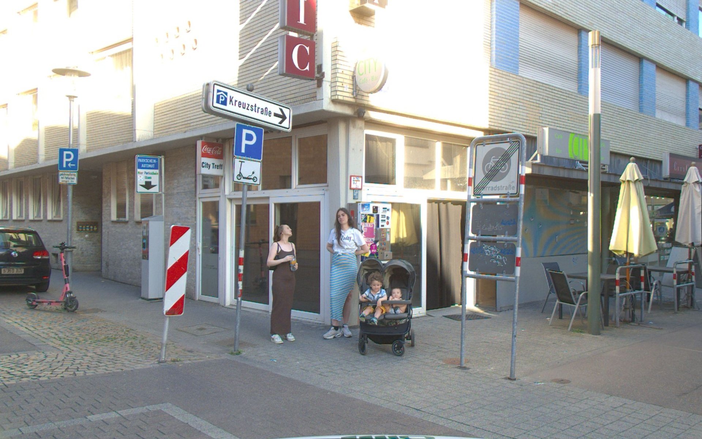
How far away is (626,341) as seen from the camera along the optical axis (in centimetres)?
850

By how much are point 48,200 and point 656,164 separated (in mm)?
19124

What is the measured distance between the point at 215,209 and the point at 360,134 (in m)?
4.20

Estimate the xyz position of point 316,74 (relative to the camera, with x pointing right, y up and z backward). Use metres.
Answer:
(-0.61, 2.03, -8.91)

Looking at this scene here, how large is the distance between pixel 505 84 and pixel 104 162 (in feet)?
35.0

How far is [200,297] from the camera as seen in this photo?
12013mm

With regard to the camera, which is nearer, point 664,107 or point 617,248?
point 617,248

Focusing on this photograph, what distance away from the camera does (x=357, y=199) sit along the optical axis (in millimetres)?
9053

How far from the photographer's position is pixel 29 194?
21228 mm

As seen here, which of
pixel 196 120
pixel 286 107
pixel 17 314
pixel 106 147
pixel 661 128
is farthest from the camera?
pixel 661 128

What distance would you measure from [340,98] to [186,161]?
527 cm

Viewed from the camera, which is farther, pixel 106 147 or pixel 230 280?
pixel 106 147

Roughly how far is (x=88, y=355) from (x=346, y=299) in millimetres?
3377

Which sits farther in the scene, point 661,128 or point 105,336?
point 661,128

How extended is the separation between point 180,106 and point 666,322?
10.0 m

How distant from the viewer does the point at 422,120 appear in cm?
976

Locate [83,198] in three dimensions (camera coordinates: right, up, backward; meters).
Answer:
(-8.56, 0.51, -18.47)

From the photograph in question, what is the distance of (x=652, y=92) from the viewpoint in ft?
52.4

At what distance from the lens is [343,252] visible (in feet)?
27.3

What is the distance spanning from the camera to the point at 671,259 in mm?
12879

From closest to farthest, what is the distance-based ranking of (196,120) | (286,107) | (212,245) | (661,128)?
1. (286,107)
2. (196,120)
3. (212,245)
4. (661,128)

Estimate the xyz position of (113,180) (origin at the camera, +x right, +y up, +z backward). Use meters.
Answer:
(-6.59, 0.92, -15.98)

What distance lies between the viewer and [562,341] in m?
8.32
